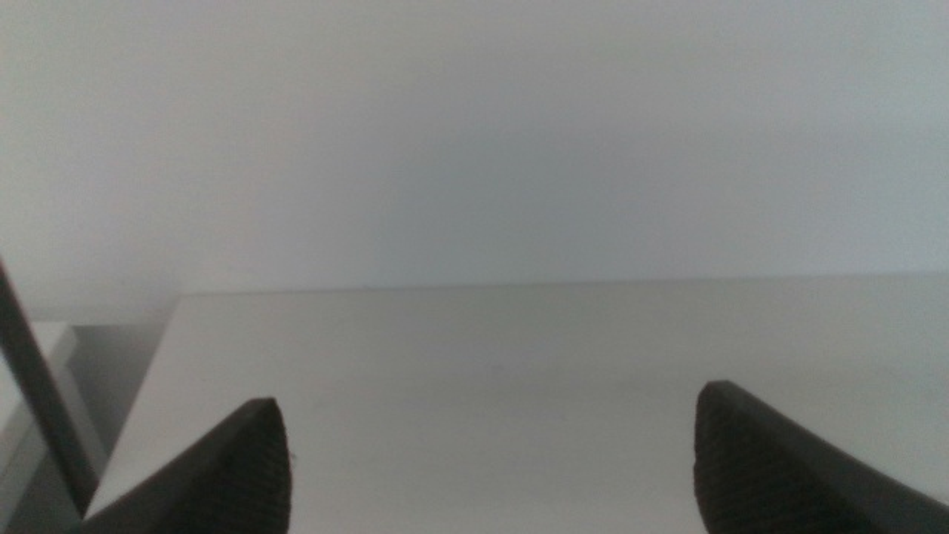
Relative to the gripper, the thin dark bar at (36,387) is on the left.
The camera sees the thin dark bar at (36,387) at a depth of 44.7 cm.
